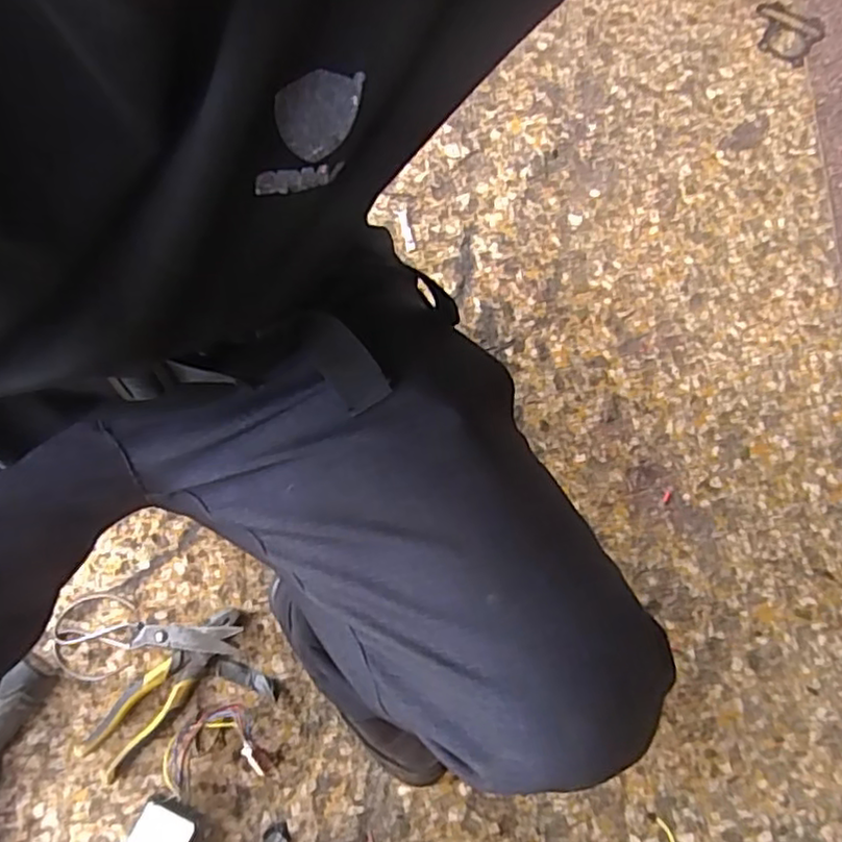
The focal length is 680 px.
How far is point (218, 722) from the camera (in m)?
0.668
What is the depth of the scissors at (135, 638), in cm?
72.4
